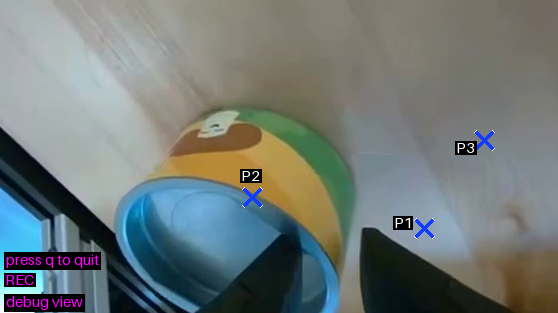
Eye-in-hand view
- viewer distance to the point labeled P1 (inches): 5
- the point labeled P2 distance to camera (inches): 4
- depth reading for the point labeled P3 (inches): 4
